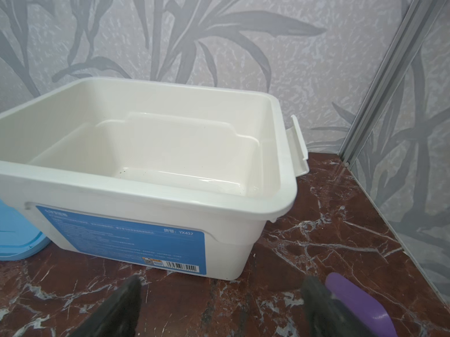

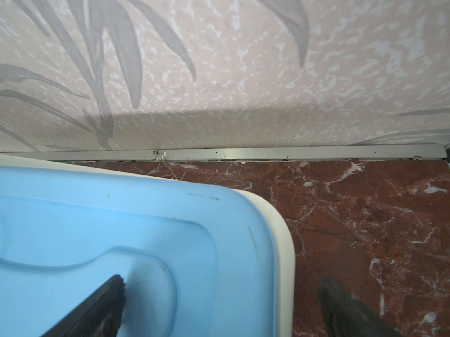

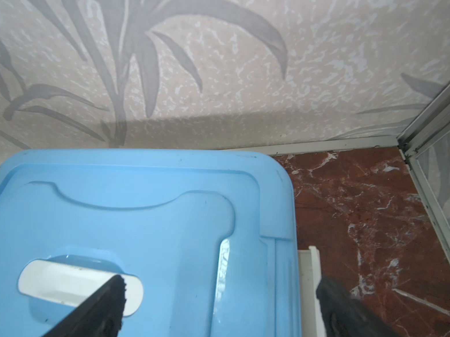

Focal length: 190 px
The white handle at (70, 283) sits 0.13 meters from the gripper's fingertips.
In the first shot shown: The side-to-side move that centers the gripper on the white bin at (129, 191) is 0.06 meters left.
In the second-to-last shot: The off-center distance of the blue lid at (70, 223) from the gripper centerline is 0.09 meters left.
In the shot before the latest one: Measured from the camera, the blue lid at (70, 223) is 0.12 meters away.
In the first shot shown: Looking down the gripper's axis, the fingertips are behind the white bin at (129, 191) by 0.06 meters.
